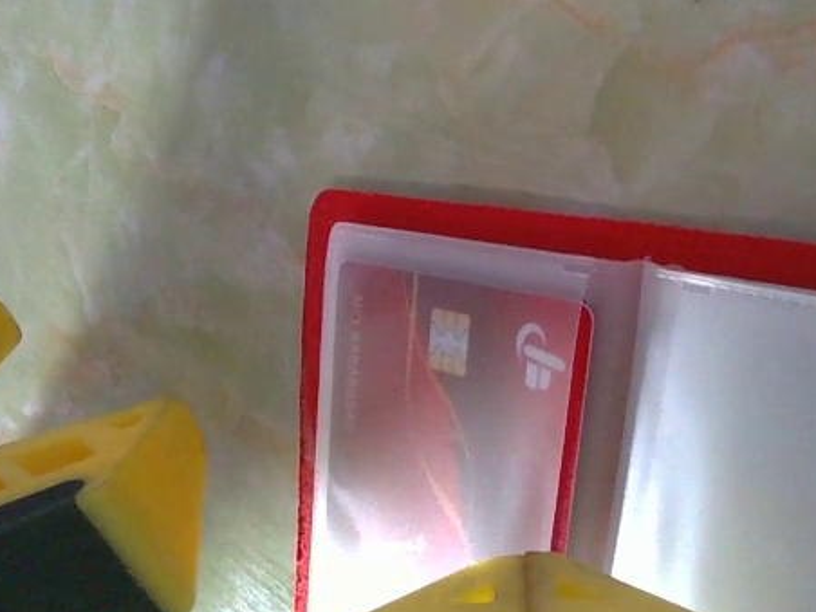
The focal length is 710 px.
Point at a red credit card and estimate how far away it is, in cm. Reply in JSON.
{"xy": [457, 390], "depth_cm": 13.4}
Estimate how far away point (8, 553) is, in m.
0.096
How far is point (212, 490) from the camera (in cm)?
18.3
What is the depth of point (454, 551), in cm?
13.8
